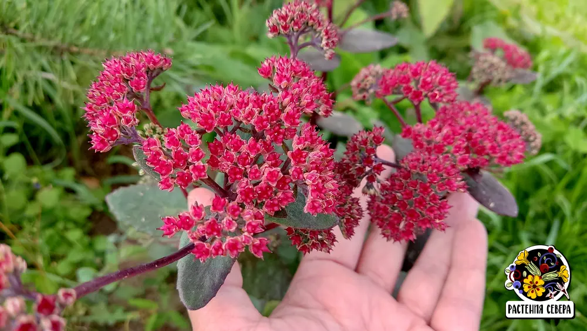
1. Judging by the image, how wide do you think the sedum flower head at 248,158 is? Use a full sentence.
The real width of the sedum flower head at 248,158 is roughly 8.8 cm.
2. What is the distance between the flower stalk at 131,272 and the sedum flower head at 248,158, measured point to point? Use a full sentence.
Measured point to point, the flower stalk at 131,272 and the sedum flower head at 248,158 are 6.3 cm apart.
